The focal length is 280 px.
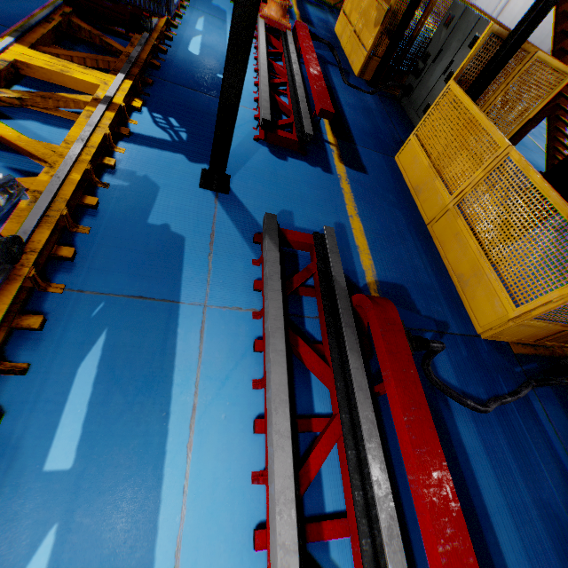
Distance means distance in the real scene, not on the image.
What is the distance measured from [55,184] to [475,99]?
624 centimetres

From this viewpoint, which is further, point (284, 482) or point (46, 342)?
point (46, 342)

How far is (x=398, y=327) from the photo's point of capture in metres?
2.46

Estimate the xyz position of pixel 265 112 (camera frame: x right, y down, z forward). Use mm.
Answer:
(-275, -2594, 4289)

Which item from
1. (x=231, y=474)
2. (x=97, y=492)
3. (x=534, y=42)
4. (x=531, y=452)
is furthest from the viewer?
(x=534, y=42)

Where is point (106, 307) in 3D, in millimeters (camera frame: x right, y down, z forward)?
(-1457, 193, 2326)

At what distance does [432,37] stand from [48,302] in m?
9.94

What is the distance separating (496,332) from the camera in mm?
3549

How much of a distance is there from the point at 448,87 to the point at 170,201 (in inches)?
197

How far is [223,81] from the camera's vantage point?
8.63 ft

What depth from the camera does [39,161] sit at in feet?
9.06

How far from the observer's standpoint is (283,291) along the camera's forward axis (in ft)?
8.86

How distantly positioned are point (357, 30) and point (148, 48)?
7158 millimetres

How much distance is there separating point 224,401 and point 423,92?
28.6 feet

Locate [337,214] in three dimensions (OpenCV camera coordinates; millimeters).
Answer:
(782, -1015, 4137)

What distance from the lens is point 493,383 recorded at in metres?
3.33

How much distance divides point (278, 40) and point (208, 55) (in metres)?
3.11

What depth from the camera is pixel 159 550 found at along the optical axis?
1.67 meters

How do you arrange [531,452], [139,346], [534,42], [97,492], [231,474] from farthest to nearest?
[534,42]
[531,452]
[139,346]
[231,474]
[97,492]

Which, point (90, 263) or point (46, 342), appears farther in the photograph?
point (90, 263)

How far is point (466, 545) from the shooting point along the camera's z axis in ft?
5.52

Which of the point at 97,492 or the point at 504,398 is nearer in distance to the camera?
the point at 97,492

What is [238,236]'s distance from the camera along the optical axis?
10.6ft
